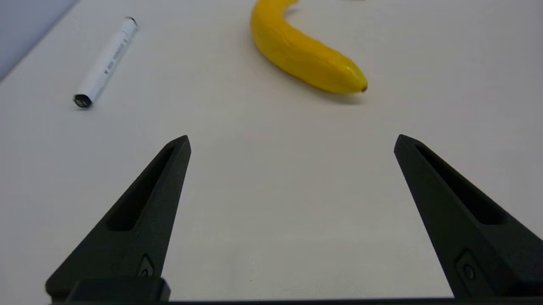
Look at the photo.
Estimate depth: the spot at <469, 168>. Answer in metres. A rough figure will do. Tell me briefly.
Answer: It's roughly 0.20 metres from the lens.
Estimate the camera's range to the banana. Answer in metres. A rough figure will do. Tell me briefly. It may not be in the frame, in which case answer 'can't see it'.
Answer: I'd estimate 0.25 metres.
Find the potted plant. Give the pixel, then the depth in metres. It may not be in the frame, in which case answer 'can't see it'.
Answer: can't see it
Where in the image do you see the black marker, and how far from the camera (in metres)? It may not be in the frame, in which case answer 'can't see it'.
Answer: <106, 62>, 0.29 metres
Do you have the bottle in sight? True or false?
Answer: false
